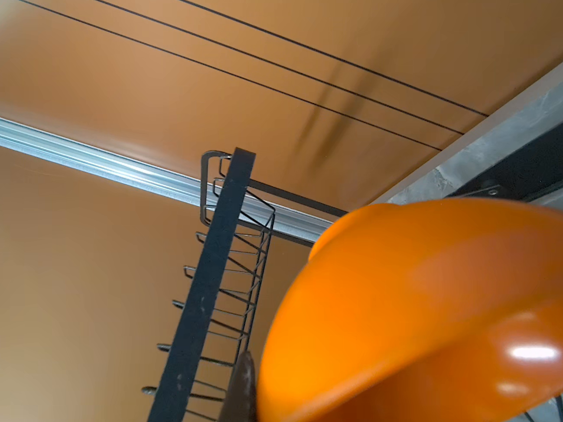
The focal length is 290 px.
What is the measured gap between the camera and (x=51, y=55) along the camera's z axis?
39.9 cm

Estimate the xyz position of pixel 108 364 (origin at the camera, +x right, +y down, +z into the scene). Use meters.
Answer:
(-0.322, 0.265, 0.530)

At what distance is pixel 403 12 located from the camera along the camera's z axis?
0.895 ft

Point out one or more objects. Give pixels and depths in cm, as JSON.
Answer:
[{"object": "plain orange bowl", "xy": [466, 307], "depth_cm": 4.9}]

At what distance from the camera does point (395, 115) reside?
0.383 m

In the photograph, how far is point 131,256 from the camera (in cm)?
59.9

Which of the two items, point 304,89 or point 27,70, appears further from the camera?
point 27,70

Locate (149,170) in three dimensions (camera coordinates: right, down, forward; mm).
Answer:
(-299, -85, 636)

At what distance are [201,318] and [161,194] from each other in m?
0.538

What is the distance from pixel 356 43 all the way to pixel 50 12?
1.226ft

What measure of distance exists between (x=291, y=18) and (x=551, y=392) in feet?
1.045

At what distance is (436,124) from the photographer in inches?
15.17

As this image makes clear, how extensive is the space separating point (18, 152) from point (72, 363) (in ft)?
1.431

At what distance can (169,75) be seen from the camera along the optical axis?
393 millimetres

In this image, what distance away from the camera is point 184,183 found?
65.1cm

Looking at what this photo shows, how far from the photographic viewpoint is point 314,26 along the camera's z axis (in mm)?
299

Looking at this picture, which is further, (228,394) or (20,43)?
(20,43)

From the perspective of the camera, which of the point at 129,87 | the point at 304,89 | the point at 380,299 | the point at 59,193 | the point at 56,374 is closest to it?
the point at 380,299
